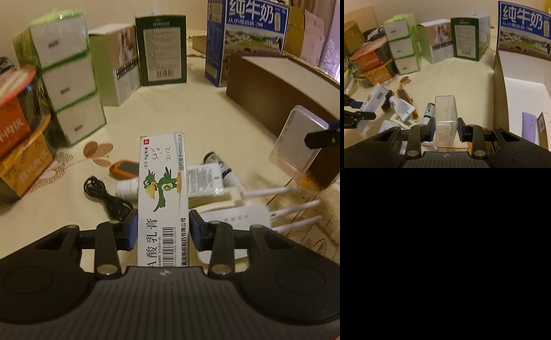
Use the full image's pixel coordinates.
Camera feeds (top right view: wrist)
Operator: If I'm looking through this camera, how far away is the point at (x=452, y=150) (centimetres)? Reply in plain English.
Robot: The depth of the point at (x=452, y=150) is 21.9 centimetres.
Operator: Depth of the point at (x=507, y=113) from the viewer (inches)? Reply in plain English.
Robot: Relative to the camera, the point at (x=507, y=113) sits at a depth of 5.7 inches.
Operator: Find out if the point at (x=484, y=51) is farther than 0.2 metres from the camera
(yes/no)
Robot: Yes
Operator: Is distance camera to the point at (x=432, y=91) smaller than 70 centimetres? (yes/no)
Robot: Yes
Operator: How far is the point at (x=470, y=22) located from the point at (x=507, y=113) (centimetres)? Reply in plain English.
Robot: The segment joining the point at (x=470, y=22) and the point at (x=507, y=113) has a length of 39.7 centimetres.
